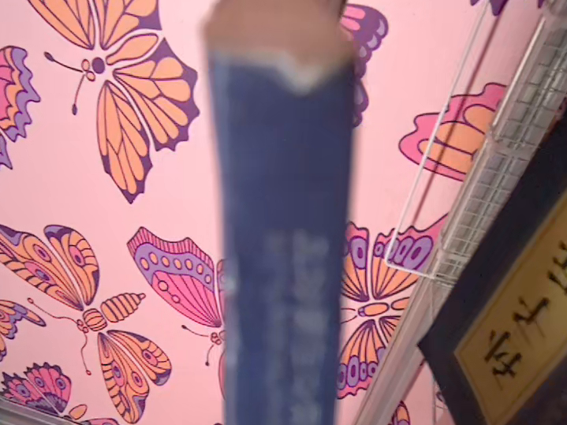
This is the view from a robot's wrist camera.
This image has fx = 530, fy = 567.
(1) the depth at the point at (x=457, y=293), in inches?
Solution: The camera is 7.2 in from the point at (x=457, y=293).
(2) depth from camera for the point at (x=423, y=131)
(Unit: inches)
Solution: Its depth is about 17.5 in.
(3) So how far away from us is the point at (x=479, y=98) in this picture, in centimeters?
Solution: The point at (x=479, y=98) sits about 41.9 cm away.
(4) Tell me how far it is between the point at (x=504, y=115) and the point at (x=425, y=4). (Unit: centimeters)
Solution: About 9.4 cm, straight-line.
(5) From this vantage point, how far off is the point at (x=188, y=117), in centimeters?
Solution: 48.8 cm or so.
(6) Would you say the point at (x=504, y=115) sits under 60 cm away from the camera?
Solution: yes
